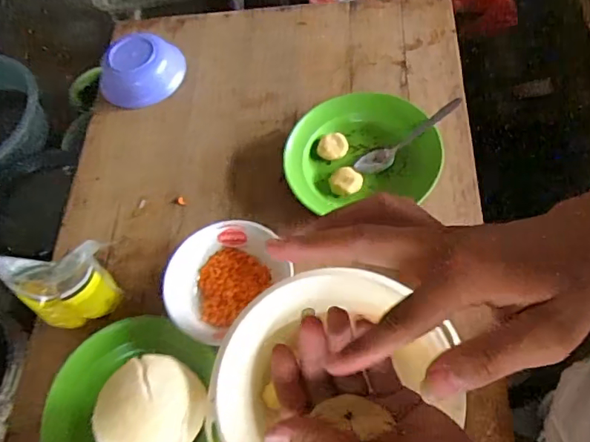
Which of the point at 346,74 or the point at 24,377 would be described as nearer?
the point at 346,74

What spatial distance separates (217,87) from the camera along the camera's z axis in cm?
84.8

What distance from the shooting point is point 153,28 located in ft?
3.04

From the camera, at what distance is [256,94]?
816 millimetres

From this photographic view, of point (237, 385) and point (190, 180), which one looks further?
point (190, 180)

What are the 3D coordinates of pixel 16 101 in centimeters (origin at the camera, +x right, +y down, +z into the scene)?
(-92.0, -39.4, 171.6)

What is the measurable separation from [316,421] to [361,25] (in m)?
0.70

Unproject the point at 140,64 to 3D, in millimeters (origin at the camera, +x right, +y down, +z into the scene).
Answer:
(-252, -256, 847)

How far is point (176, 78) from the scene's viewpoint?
87.0 cm

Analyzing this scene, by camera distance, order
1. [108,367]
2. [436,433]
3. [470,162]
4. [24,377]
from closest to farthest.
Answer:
[436,433]
[108,367]
[470,162]
[24,377]

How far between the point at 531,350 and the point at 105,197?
0.67 metres

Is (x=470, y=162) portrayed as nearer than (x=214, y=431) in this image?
No

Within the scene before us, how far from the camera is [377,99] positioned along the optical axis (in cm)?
74.6

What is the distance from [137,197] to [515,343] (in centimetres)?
62.9

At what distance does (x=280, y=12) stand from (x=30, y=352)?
859mm

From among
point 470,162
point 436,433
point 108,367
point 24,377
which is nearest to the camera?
point 436,433

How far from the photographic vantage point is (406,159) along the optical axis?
2.352ft

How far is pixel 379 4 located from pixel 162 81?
0.38 meters

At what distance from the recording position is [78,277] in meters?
0.61

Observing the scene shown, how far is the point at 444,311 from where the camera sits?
26.3 cm

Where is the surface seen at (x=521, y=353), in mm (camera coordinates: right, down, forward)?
(111, 65, 254)

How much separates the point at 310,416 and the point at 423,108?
22.50 inches

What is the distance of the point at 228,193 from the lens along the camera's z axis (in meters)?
0.76
